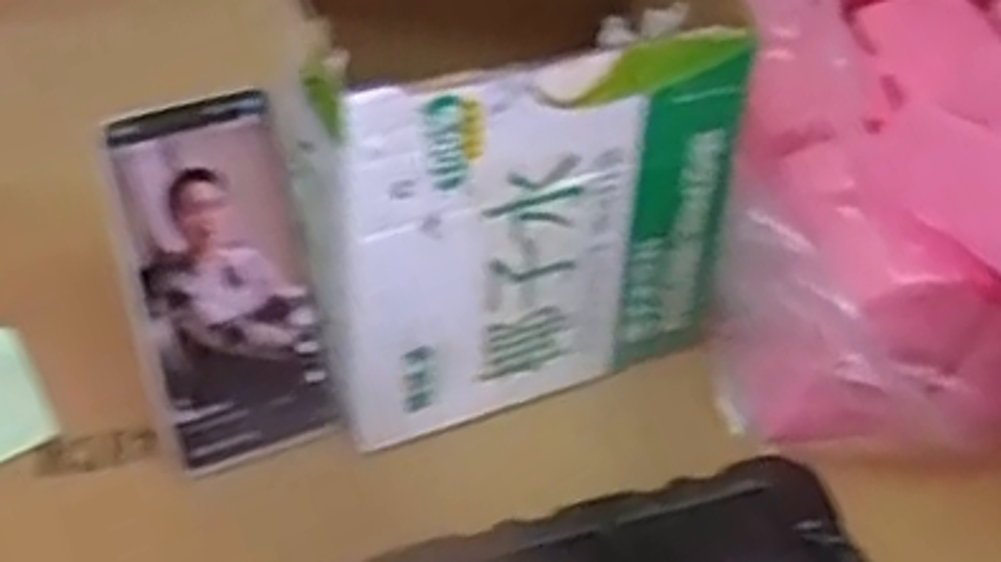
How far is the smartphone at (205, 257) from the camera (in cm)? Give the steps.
Edge pixels: (179, 103), (253, 457)
Actual size across the line of sight: about 16.1 cm
Size in pixels = sqrt((253 - 179)^2 + (457 - 103)^2) = 362 px
Focal length: about 1440 px
Depth = focal length * actual size / size in pixels = 1440 * 16.1 / 362 = 64.0 cm
